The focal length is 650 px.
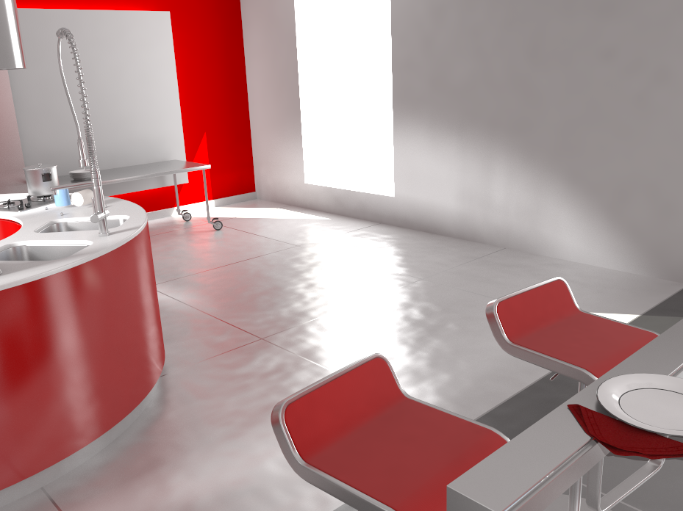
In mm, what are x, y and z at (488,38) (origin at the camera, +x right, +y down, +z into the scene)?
(1200, -1774, 5332)

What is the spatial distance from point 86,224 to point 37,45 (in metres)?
3.41

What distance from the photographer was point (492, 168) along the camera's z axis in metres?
5.58

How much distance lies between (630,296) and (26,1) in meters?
5.84

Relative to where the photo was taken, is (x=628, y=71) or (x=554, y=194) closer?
(x=628, y=71)

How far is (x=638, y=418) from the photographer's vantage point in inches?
43.0

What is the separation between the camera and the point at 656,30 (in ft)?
14.4

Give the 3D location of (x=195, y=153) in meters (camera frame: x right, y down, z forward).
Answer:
(-1.71, -1.20, 7.60)

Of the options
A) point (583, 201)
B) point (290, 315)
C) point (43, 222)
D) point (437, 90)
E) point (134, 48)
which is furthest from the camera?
point (134, 48)

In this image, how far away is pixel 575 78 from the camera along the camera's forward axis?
4867mm

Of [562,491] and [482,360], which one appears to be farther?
[482,360]

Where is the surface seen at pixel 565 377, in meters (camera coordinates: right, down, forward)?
(1.15, 0.63, 3.35)

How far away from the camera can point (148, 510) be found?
8.10 feet

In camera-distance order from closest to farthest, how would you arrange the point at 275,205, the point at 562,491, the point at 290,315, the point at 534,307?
1. the point at 562,491
2. the point at 534,307
3. the point at 290,315
4. the point at 275,205

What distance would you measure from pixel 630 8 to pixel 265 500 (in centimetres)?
400

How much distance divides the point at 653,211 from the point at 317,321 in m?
2.53

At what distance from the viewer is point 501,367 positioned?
11.4 ft

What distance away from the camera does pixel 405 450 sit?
1.49m

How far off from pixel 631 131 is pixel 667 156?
0.30 meters

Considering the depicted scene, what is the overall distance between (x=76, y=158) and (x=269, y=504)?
16.2 ft

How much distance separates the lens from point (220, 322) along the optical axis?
4276 mm

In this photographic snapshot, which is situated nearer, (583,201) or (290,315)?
(290,315)

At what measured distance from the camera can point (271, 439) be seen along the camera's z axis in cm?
291
